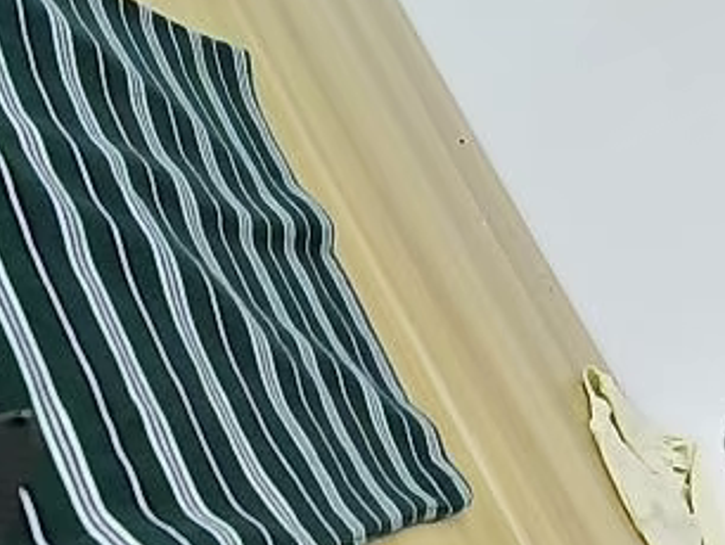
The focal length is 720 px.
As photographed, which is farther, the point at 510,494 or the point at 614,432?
the point at 614,432

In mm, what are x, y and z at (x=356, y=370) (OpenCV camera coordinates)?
(-3, 48, 344)

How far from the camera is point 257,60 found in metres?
0.475

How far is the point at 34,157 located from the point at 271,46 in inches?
11.21

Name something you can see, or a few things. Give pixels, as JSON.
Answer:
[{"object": "small yellowish scrap", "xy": [681, 498]}]

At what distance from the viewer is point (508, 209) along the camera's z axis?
753 millimetres

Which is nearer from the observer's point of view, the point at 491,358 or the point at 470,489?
the point at 470,489

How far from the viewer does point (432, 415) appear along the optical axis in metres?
0.382

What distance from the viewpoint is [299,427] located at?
0.285 m

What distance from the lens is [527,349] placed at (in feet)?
1.895

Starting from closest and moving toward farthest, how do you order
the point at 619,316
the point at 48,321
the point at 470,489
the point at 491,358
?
the point at 48,321 → the point at 470,489 → the point at 491,358 → the point at 619,316

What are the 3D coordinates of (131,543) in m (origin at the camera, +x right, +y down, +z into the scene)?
(-0.062, 0.072, 0.182)

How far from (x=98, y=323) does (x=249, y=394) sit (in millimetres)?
68

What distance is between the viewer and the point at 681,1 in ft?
2.365

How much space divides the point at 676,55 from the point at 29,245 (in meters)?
0.664

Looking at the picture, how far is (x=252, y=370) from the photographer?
281 millimetres

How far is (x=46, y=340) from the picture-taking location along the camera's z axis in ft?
0.671

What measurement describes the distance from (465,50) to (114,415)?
68.6cm
